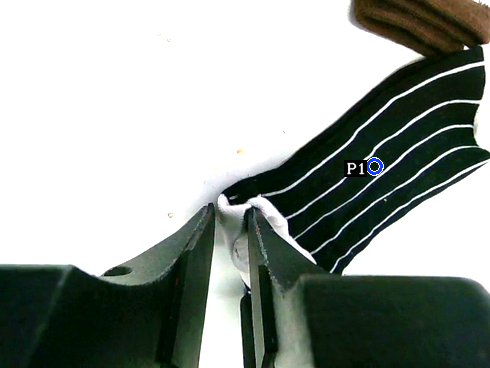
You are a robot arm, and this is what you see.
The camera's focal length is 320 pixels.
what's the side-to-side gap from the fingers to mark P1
7.2 centimetres right.
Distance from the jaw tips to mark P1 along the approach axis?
About 2.4 centimetres.
